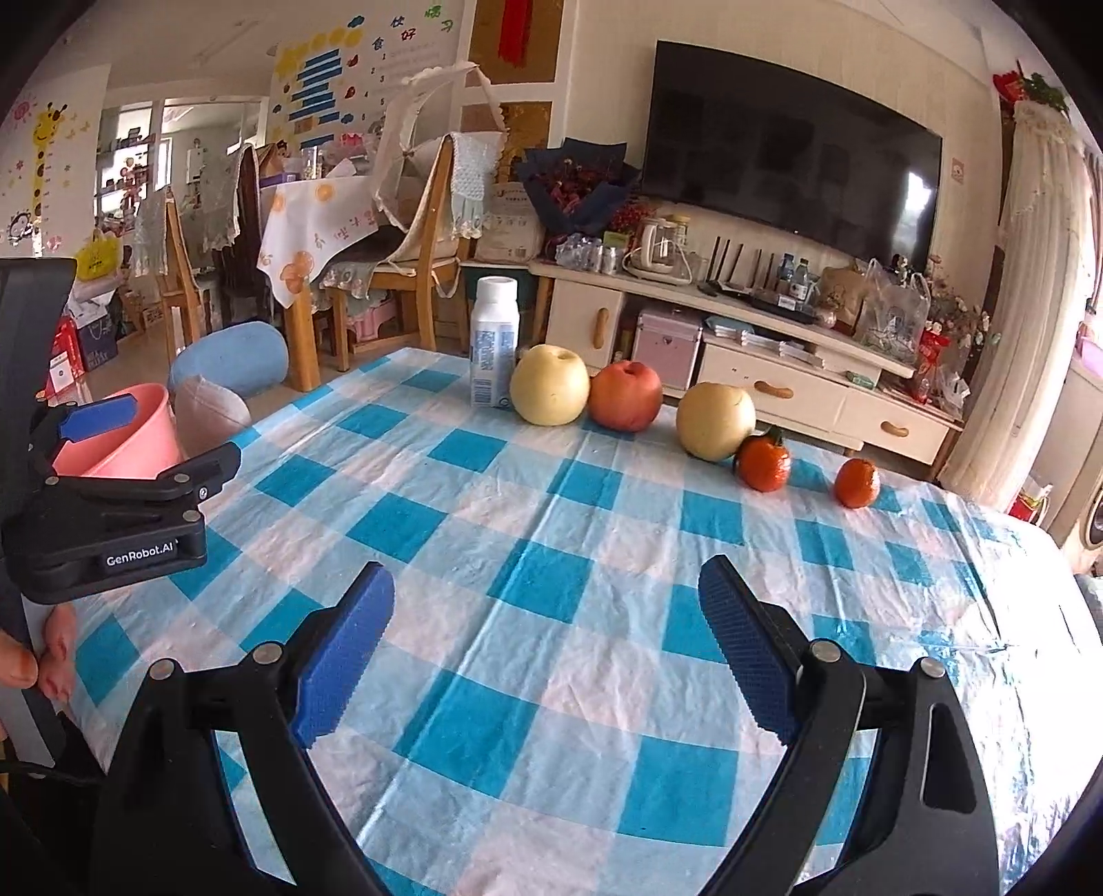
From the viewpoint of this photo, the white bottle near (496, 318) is 15.7 inches away.
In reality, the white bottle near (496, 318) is 1.9 inches wide.
